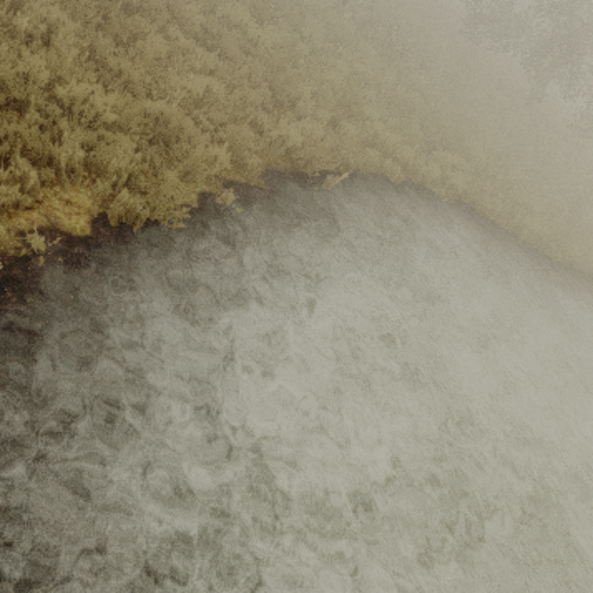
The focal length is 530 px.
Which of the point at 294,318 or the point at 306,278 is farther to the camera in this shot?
the point at 306,278

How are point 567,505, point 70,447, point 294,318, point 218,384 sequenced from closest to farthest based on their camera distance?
point 70,447
point 218,384
point 294,318
point 567,505

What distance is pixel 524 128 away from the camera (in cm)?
2353

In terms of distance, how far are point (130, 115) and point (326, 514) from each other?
5250mm

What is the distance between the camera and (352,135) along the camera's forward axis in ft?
37.0

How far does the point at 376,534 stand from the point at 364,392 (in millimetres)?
1884

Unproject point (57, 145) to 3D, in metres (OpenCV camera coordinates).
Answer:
(-2.61, -1.62, 5.90)

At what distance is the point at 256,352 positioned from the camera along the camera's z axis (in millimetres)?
6158

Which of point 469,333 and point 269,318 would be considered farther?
point 469,333

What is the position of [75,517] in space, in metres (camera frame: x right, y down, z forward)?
(-1.67, 1.68, 3.85)

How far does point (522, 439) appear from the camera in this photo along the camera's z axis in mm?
8134

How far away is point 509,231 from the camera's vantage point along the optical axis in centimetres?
1421

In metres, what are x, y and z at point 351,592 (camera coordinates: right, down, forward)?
(0.51, 2.77, 4.75)

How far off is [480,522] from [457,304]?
14.7 ft

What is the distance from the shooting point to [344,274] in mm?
8383

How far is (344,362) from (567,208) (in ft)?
44.2

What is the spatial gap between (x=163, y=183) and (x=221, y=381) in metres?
2.41

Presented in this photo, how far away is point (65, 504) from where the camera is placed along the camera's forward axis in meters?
3.87

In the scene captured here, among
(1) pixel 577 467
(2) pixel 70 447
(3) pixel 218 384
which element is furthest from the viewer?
(1) pixel 577 467

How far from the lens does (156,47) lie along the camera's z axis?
8745 millimetres

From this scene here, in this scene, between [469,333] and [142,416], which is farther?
[469,333]

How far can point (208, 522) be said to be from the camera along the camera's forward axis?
14.6 feet

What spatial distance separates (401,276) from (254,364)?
14.0 feet
